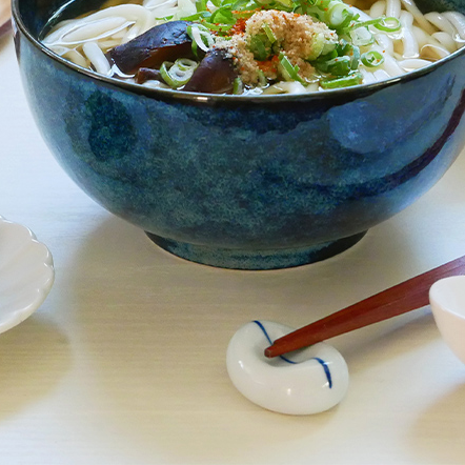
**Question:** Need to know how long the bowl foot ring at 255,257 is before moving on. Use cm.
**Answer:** 7.5 cm

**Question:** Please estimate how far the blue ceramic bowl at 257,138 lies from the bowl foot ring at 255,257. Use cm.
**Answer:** 7.4 cm

